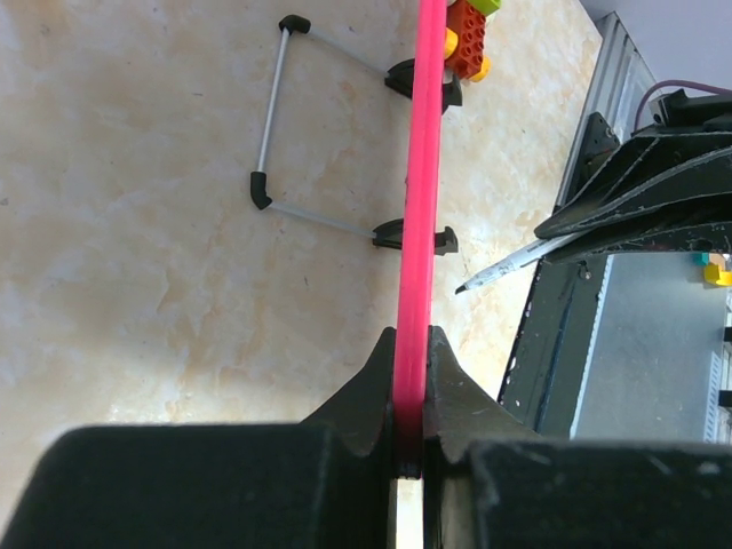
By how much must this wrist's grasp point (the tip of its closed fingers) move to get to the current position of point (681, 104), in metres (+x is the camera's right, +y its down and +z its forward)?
(0.149, -0.107, 0.091)

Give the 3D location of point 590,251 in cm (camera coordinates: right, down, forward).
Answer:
(12.0, -1.3, 25.4)

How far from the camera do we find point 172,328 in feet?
1.02

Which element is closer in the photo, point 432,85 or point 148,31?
point 432,85

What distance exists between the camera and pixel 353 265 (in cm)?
39.5

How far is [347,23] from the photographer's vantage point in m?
0.42

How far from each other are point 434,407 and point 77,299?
26.0 cm

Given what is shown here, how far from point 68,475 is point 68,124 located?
0.31 metres

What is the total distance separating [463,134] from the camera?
0.49 m

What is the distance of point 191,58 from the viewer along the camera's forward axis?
33.8cm

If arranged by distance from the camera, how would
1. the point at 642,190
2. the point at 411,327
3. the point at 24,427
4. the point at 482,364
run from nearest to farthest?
the point at 411,327 → the point at 642,190 → the point at 24,427 → the point at 482,364

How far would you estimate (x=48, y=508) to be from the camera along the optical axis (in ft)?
0.11

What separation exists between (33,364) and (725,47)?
3.077 feet

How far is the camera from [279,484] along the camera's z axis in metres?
0.03

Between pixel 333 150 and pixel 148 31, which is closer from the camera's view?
pixel 148 31

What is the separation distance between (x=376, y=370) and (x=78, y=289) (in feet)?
0.79

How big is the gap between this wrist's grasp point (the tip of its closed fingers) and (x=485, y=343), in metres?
0.34

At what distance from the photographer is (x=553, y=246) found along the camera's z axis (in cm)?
26.4

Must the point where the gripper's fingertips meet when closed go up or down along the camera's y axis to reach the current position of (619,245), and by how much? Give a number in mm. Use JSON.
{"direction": "up", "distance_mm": 34}

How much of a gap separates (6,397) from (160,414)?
74mm

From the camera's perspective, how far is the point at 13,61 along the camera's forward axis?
282 millimetres

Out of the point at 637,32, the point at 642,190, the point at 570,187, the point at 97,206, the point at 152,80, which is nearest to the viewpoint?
the point at 642,190

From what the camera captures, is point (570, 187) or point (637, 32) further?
point (637, 32)

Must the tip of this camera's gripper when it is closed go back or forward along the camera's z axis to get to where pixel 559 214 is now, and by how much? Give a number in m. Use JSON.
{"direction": "forward", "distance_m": 0.116}

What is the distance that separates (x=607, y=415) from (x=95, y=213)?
0.57 metres

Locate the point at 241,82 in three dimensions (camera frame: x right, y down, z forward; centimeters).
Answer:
(-8.6, -13.5, 35.7)

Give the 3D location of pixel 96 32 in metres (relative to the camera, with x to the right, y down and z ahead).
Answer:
(-0.159, -0.144, 0.307)
